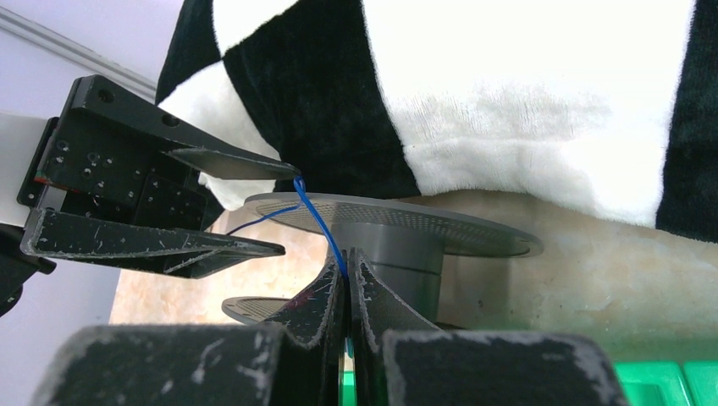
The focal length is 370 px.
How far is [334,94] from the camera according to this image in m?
0.244

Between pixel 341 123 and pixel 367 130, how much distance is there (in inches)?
0.78

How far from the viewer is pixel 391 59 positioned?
21.2cm

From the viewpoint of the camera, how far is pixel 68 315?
0.707 metres

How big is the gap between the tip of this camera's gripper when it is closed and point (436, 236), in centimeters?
9.7

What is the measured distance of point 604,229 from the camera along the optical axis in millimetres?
269

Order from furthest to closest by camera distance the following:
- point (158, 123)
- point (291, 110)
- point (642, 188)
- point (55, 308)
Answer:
point (55, 308) > point (291, 110) > point (158, 123) > point (642, 188)

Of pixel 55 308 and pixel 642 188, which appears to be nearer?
pixel 642 188

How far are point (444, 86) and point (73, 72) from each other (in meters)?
0.856

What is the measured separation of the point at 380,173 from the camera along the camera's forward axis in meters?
0.266

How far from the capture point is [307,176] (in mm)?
292

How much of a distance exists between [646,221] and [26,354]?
3.032 ft

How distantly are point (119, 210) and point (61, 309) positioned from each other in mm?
682

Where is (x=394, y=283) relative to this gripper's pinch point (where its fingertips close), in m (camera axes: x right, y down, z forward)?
(0.026, 0.029, 0.081)

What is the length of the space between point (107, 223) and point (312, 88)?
14.8cm

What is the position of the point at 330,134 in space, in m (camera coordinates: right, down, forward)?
(-0.021, -0.051, 0.264)

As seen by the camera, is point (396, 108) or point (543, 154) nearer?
point (543, 154)

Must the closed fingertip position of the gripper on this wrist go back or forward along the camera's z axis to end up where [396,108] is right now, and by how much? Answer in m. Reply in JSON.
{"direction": "forward", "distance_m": 0.081}

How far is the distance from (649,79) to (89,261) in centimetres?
28.3

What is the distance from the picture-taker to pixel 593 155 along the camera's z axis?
190mm

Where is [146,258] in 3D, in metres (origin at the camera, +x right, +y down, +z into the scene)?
(-0.130, 0.032, 0.223)

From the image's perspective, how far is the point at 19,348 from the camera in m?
0.651

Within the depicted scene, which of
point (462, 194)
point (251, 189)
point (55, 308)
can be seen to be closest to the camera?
point (462, 194)

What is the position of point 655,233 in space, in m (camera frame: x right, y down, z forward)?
(0.206, 0.020, 0.251)

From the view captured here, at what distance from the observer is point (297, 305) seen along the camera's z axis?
0.288 ft

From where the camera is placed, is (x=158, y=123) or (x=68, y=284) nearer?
(x=158, y=123)

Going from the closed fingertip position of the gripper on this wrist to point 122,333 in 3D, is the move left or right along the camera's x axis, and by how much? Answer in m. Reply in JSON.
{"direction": "left", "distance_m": 0.017}
